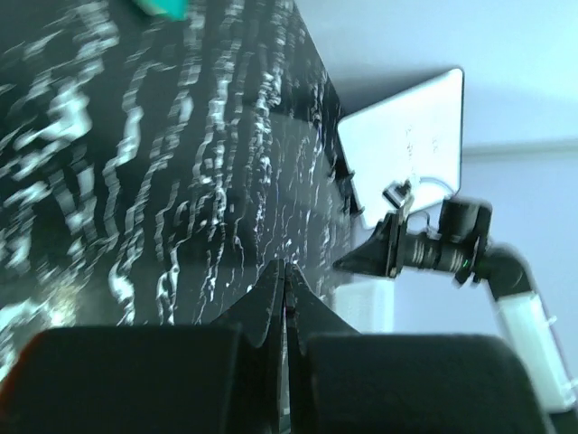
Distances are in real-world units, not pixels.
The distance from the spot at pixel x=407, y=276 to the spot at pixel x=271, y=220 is 61.9 cm.
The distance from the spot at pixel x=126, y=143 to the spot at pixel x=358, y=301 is 73.9 cm.
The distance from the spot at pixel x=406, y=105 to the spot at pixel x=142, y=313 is 69.4 cm.
